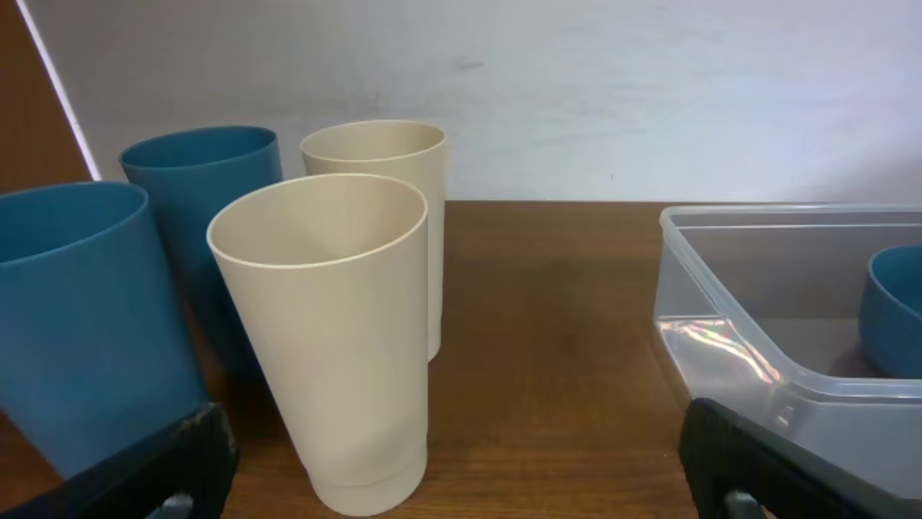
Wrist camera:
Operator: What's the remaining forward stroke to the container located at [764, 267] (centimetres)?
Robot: 26.4 centimetres
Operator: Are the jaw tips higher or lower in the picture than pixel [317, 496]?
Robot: higher
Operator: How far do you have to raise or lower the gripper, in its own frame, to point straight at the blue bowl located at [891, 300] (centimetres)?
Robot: down by 7.6 centimetres
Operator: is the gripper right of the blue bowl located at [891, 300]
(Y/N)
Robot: N
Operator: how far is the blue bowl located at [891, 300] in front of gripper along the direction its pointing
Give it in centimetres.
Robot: 17.7 centimetres
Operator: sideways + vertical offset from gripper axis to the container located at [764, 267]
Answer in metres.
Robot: right by 0.243 metres and down by 0.097 metres
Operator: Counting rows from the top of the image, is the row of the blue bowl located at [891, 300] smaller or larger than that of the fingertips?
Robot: smaller
